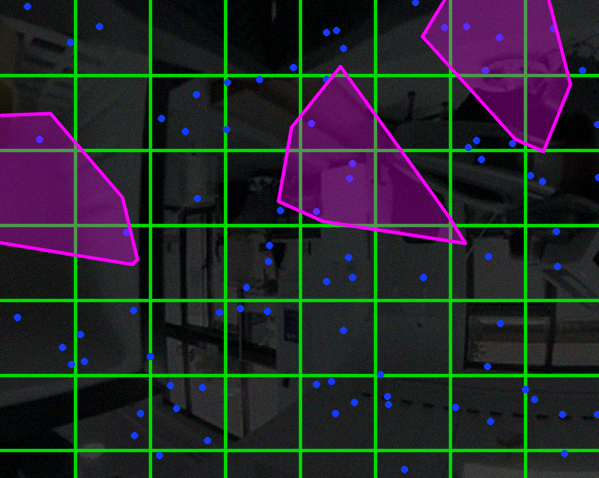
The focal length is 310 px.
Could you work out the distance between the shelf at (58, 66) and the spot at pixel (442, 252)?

3.07 meters

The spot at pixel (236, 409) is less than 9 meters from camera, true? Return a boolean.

true

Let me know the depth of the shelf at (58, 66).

0.20 meters

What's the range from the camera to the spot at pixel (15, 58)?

0.15 meters

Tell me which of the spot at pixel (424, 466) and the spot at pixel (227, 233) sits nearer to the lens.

the spot at pixel (424, 466)

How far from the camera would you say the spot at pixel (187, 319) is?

5.38 meters

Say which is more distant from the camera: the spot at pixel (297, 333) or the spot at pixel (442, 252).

the spot at pixel (297, 333)

